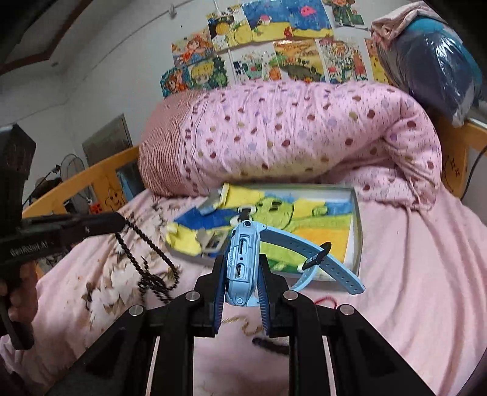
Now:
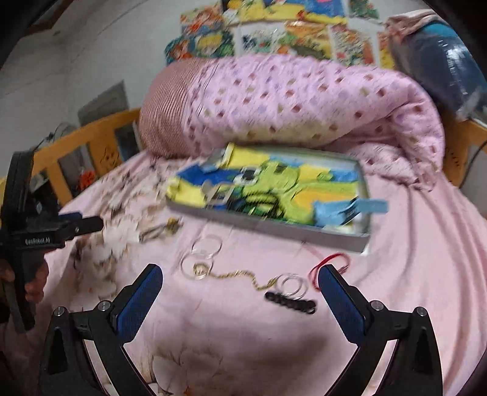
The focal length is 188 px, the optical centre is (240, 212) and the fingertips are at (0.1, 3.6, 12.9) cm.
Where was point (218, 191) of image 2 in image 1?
[212, 237]
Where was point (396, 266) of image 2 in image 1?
[386, 303]
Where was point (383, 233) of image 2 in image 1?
[376, 266]
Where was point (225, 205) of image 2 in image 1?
[219, 252]
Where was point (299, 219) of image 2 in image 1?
[290, 261]
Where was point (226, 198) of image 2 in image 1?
[219, 244]
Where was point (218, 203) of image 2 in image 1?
[212, 251]
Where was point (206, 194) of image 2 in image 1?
[201, 242]
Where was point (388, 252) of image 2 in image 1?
[380, 288]
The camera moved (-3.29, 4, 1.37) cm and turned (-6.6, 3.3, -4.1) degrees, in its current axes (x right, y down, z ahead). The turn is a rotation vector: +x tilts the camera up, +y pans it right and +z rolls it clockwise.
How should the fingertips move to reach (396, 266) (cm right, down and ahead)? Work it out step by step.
Same point in image 1: (386, 303)
Lens distortion: too large to triangulate
Estimated depth ≈ 16.6 cm
Right of the camera ≈ 19.5 cm
Down from the camera ≈ 6.8 cm
From the fingertips = (right, down, depth) − fingertips = (19.5, 6.8, 16.6) − (0.1, 3.6, 12.9) = (19.4, 3.2, 3.7) cm
Would the fingertips close on that exact spot? no
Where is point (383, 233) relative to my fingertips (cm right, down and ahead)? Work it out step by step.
Same point in image 1: (376, 266)
Lens distortion: too large to triangulate
Estimated depth ≈ 21.8 cm
Right of the camera ≈ 21.2 cm
Down from the camera ≈ 3.1 cm
From the fingertips = (right, down, depth) − fingertips = (21.2, 3.1, 21.8) − (0.1, 3.6, 12.9) = (21.1, -0.5, 8.9) cm
Would the fingertips close on that exact spot? no
